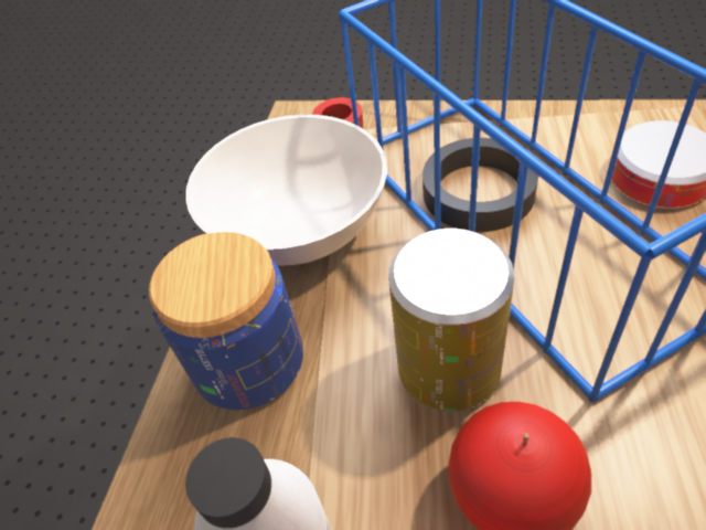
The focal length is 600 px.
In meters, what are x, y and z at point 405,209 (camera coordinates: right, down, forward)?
(0.048, -0.051, 0.548)

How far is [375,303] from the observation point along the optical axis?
1.577ft

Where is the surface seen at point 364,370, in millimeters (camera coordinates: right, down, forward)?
(9, 78, 440)

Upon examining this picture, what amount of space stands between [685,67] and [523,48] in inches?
68.16

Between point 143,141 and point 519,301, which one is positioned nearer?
point 519,301

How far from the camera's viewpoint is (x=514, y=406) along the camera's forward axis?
13.28 inches

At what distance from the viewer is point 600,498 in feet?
1.190

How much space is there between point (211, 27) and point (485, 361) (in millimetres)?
2293

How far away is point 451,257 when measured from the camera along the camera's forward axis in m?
0.358

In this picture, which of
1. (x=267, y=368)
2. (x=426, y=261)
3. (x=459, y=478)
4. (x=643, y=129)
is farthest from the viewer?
(x=643, y=129)

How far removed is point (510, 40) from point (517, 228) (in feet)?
0.768

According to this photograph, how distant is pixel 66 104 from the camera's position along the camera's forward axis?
207.2cm

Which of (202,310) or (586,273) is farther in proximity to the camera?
(586,273)

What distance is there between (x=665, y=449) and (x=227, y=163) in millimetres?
416

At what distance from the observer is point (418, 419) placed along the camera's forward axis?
0.410 m

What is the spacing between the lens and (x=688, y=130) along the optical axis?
20.58 inches

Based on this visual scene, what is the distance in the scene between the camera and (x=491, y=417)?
13.13 inches
